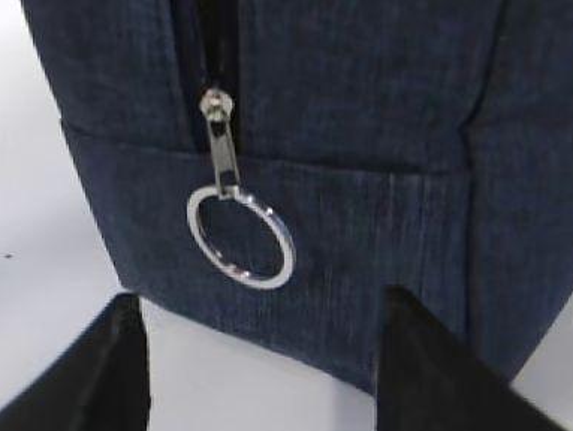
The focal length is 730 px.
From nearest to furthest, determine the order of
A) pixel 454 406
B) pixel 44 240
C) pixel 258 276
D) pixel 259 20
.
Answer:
pixel 454 406 → pixel 259 20 → pixel 258 276 → pixel 44 240

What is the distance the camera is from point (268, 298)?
0.734ft

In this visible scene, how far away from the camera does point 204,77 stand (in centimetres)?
17.8

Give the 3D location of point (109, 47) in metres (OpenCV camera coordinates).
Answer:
(-0.044, -0.042, 0.180)

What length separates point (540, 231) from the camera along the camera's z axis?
182 mm

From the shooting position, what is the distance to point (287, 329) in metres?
0.229

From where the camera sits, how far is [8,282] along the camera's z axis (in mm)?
303

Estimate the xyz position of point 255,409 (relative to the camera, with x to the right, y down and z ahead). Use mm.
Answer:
(-10, 63, 242)

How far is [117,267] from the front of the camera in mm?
254

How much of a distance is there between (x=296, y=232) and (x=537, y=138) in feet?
0.214

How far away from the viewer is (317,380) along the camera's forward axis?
0.809 feet

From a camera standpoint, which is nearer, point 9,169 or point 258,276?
point 258,276

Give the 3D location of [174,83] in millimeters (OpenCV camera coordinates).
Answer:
(-28, -33, 180)

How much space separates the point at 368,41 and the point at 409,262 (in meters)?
0.061

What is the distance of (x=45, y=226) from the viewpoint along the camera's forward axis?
0.325m

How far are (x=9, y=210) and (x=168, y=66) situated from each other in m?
0.191

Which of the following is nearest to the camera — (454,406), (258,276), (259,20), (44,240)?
(454,406)

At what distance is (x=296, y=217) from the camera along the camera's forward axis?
0.192m

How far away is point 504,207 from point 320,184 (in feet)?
0.143

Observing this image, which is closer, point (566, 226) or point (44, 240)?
point (566, 226)

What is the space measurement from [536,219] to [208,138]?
8.3cm

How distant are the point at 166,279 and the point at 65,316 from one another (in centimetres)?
6.6
